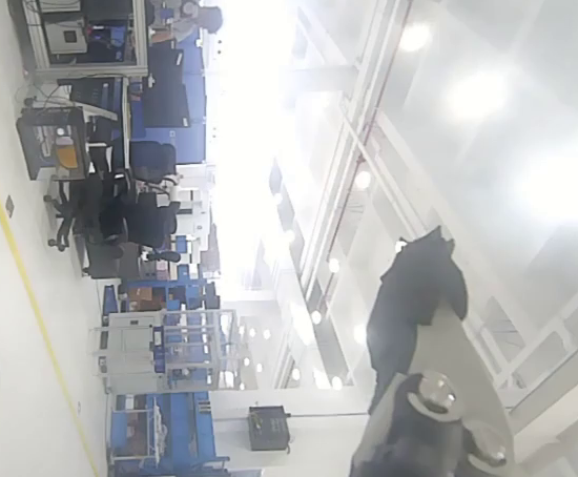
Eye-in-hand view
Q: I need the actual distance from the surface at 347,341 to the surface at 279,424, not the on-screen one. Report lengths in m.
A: 1.77 metres
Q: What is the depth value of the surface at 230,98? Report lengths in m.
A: 5.88 metres
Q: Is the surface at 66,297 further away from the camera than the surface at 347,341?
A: No
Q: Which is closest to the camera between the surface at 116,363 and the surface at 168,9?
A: The surface at 168,9
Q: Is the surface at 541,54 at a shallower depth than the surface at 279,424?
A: Yes
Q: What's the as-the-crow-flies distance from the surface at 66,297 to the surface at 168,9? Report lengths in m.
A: 2.72 metres
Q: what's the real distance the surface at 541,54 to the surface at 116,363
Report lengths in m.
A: 5.79 metres
